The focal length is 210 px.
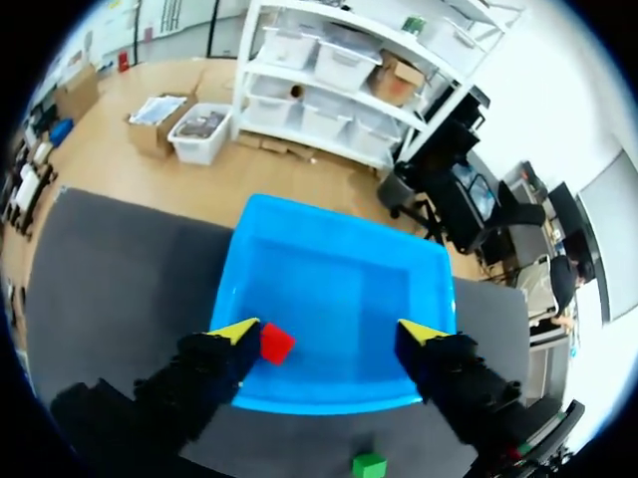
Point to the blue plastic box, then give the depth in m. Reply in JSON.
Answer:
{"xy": [339, 403], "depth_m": 0.125}

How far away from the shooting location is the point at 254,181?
1.13 m

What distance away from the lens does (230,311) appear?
13.1cm

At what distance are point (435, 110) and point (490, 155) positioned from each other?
0.93 metres

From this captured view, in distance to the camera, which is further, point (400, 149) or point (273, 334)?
point (400, 149)

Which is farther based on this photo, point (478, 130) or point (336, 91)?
point (478, 130)

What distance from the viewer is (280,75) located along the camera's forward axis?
0.78 metres

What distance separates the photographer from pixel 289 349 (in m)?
0.16

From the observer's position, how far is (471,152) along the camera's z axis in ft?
4.66

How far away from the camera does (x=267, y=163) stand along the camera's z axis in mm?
1209

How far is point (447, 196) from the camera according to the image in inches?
35.60

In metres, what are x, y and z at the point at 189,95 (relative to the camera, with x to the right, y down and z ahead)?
(-0.887, -0.955, 0.874)

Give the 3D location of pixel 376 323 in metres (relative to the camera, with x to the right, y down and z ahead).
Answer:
(0.058, 0.095, 0.234)

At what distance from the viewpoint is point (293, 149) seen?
1253mm

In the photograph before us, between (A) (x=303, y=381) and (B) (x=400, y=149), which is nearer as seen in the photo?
(A) (x=303, y=381)

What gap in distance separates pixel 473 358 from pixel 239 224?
171mm

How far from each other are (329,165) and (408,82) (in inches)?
30.36

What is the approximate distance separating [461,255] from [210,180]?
6.221 feet
